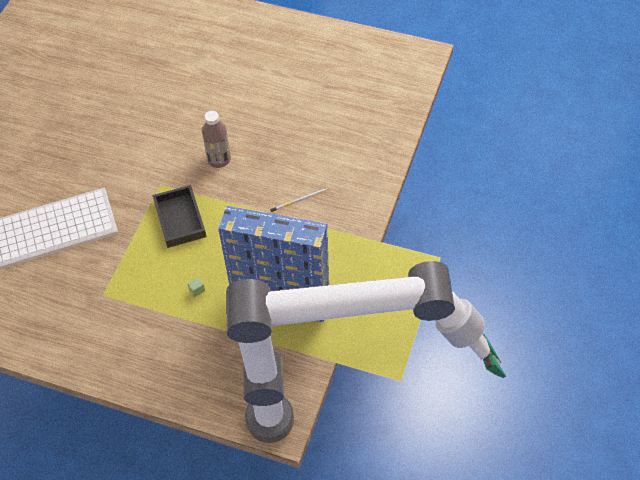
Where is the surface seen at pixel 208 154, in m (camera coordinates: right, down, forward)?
(-0.257, -0.197, 2.295)

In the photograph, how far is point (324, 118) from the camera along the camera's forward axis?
2.40 meters

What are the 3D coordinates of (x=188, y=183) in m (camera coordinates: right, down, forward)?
(-0.304, -0.131, 2.302)

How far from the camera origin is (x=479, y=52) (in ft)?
11.15

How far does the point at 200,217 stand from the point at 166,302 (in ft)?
0.70

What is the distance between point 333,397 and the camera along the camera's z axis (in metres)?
2.70

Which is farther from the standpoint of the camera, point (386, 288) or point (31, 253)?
point (31, 253)

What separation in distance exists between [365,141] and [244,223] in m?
0.57

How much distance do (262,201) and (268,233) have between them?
0.41 m

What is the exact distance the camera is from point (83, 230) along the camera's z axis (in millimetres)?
2215

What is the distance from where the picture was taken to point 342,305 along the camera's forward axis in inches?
64.37

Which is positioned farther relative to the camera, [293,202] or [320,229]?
[293,202]

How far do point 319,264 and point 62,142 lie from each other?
828 millimetres

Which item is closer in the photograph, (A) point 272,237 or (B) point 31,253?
(A) point 272,237

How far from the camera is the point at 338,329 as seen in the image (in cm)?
207.9

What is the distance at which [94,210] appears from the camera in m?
2.25

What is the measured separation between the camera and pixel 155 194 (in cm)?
225.3
